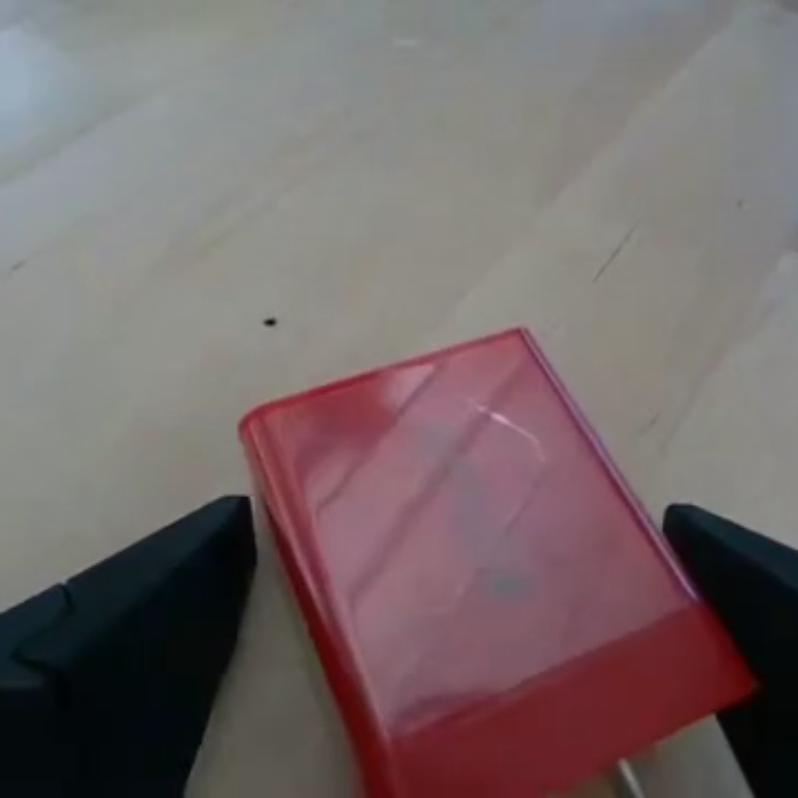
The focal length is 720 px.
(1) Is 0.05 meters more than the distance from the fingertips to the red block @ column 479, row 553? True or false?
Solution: true
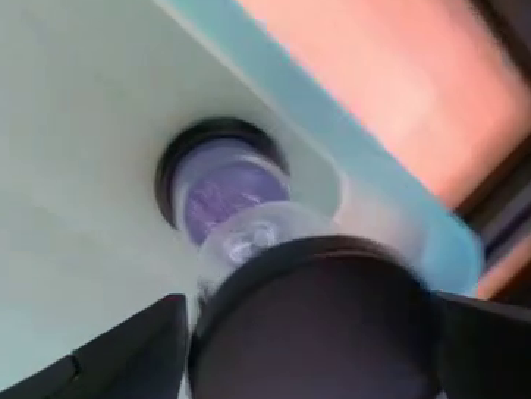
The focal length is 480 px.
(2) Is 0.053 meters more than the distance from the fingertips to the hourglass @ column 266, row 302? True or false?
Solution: true
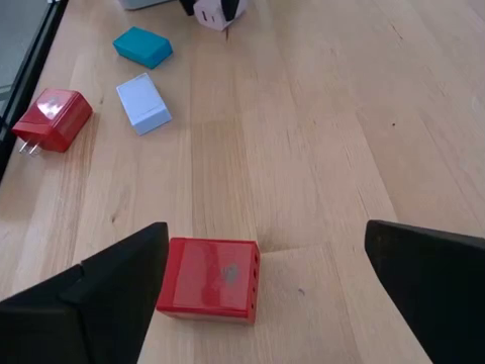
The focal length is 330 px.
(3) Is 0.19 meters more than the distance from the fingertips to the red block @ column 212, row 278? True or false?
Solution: true
